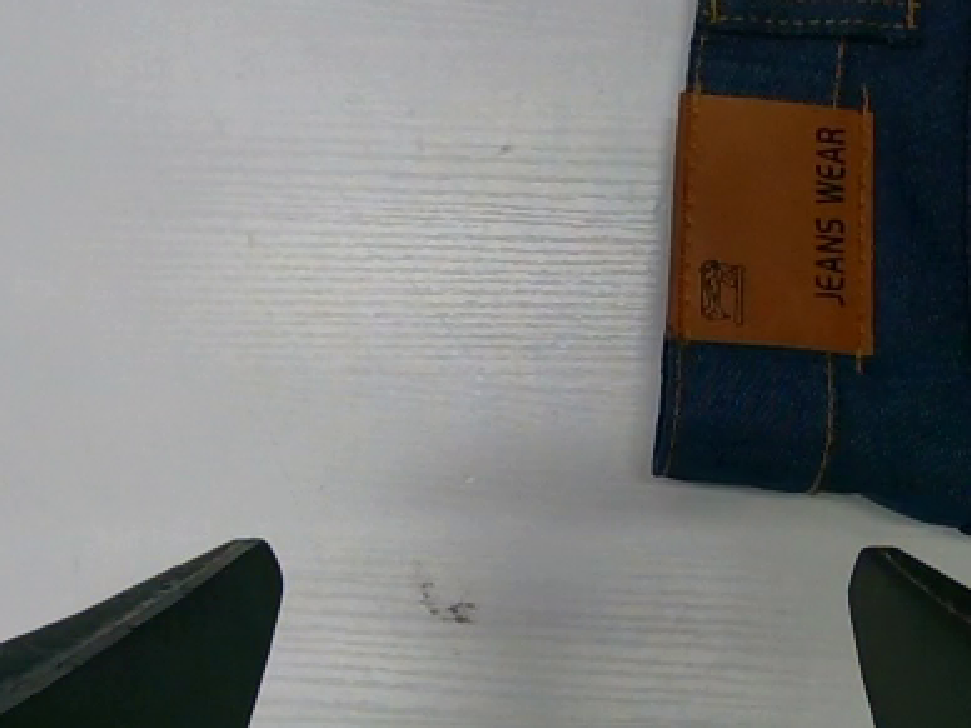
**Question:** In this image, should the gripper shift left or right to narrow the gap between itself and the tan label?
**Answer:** right

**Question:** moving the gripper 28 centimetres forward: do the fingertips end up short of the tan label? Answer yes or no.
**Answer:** no

